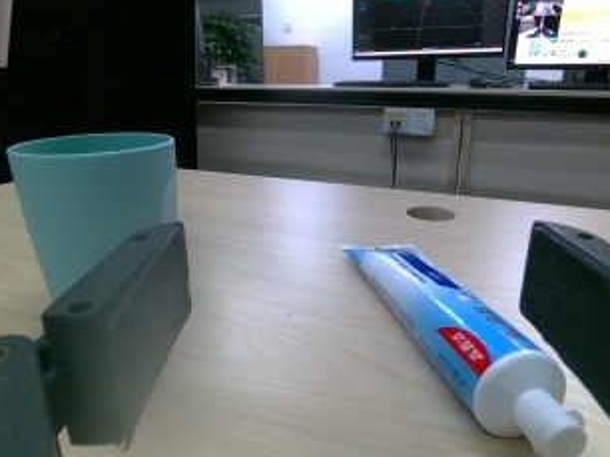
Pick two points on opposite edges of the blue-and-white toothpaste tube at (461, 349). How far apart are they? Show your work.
Real size ≈ 3.5 cm
Edges: (441, 370), (498, 313)
Size in pixels = sqrt((498 - 441)^2 + (370 - 313)^2) = 81 px
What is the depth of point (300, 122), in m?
1.545
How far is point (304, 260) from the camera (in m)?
0.334
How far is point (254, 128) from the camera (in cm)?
161.6
